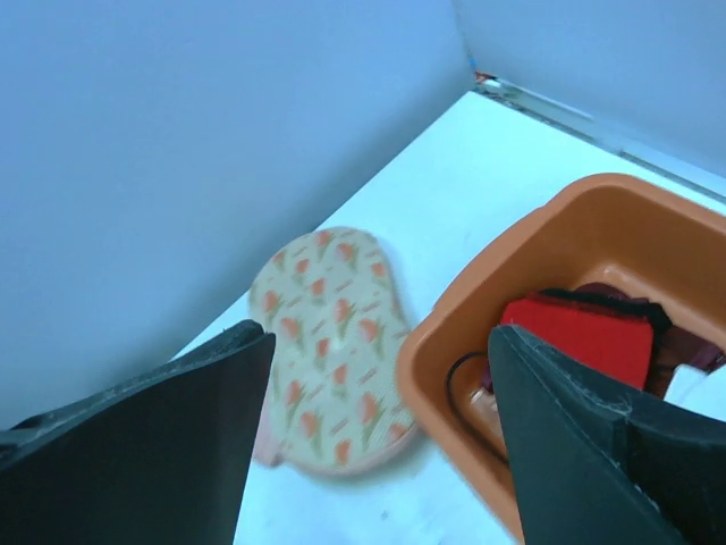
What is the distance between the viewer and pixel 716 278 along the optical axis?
0.391 m

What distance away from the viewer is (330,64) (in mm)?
630

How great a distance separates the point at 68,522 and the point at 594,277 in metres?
0.499

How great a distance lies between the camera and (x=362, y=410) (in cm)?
47.3

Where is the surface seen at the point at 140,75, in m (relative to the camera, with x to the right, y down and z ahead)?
(-0.233, -0.207, 0.525)

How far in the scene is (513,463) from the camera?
0.404ft

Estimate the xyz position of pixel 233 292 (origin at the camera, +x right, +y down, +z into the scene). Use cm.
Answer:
(-19.1, 2.9, 73.8)

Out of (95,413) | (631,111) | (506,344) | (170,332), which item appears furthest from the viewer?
(170,332)

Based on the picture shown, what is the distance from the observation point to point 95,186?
1.841ft

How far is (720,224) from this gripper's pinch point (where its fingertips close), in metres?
0.350

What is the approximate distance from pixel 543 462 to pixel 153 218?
603mm

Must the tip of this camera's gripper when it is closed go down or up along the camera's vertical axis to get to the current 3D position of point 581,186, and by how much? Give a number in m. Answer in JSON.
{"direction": "up", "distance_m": 0.096}

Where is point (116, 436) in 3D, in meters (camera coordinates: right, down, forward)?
(-0.035, 0.023, 0.071)

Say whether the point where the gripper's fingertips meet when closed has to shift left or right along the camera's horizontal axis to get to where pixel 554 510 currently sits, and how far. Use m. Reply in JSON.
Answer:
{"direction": "right", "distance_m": 0.033}

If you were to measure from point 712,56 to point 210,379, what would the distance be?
508 mm

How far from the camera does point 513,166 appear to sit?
0.619m

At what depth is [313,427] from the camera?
49.5cm

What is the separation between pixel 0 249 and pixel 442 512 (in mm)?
532

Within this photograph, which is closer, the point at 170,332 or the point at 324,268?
the point at 324,268

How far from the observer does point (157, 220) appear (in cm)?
61.9

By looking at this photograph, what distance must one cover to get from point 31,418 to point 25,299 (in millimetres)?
192

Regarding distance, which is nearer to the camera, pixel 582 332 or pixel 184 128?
pixel 582 332

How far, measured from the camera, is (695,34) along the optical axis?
1.355 feet

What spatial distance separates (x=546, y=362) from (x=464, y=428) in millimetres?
324

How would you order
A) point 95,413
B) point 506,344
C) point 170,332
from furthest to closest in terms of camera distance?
point 170,332, point 506,344, point 95,413

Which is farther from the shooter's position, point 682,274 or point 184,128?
point 184,128

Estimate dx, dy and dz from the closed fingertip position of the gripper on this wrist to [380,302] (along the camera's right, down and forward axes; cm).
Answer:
(1.5, 1.5, 39.1)
